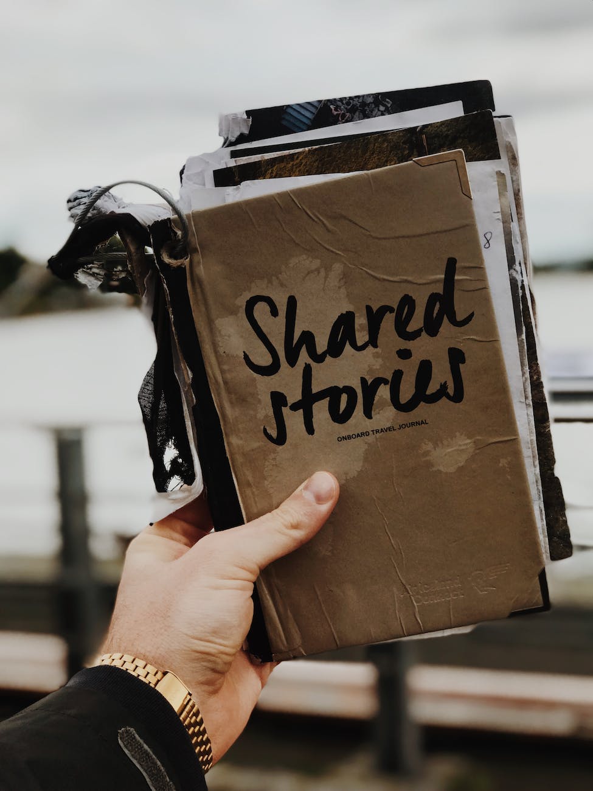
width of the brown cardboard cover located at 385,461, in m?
~0.126 metres

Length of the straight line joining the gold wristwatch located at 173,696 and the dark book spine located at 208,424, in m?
~0.122 metres

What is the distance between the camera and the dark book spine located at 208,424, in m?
~0.472 metres

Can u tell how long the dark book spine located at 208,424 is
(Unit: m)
~0.201 metres

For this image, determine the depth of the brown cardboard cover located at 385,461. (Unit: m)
~0.465 metres

